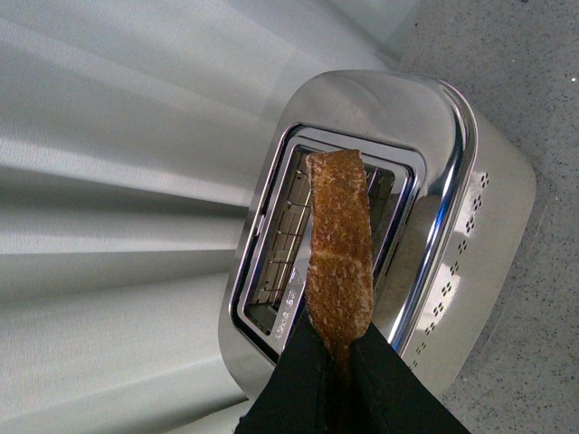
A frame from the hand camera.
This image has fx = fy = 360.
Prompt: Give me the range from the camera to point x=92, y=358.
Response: 0.286 meters.

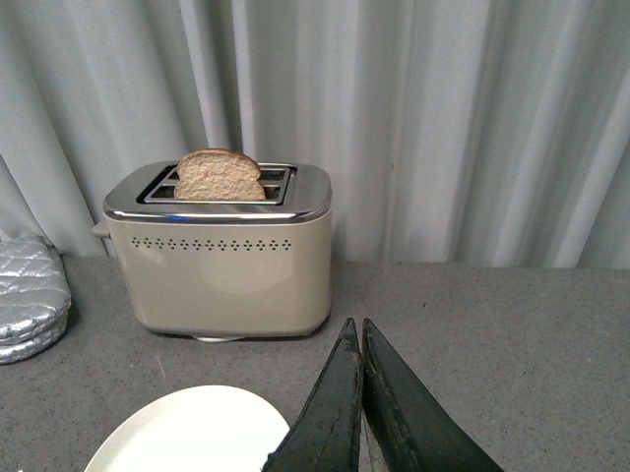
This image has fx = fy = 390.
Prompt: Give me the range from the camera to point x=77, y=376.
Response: 0.444 meters.

